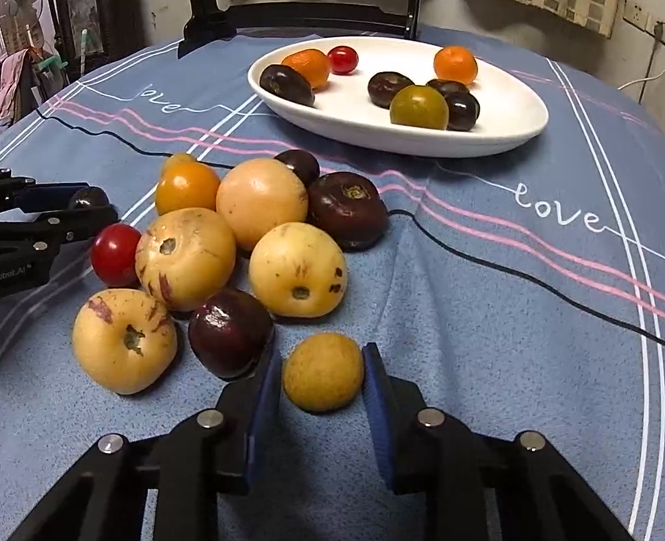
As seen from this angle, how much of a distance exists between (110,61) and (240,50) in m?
1.32

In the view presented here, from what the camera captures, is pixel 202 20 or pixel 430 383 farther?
pixel 202 20

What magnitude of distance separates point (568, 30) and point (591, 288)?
3.421 feet

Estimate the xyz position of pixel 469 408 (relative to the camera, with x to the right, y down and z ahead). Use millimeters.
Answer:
(49, 49, 108)

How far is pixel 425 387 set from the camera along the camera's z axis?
0.374 feet

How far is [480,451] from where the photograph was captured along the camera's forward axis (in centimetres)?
6.7

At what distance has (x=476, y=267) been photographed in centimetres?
15.4

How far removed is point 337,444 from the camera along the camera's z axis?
103 mm

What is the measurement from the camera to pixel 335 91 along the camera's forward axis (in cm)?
27.5

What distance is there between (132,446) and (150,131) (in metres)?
0.27

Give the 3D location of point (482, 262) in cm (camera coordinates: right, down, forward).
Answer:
(7.3, -0.4, 15.5)

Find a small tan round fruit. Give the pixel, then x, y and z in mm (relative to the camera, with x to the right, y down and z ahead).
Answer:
(323, 372), at (-3, 32, 102)

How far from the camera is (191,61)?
36.9cm

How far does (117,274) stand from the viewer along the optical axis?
135 millimetres

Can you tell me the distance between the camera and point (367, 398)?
0.340 feet

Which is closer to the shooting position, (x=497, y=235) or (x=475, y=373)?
(x=475, y=373)

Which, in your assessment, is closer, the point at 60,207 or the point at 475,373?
the point at 475,373

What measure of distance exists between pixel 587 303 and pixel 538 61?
18.29 inches
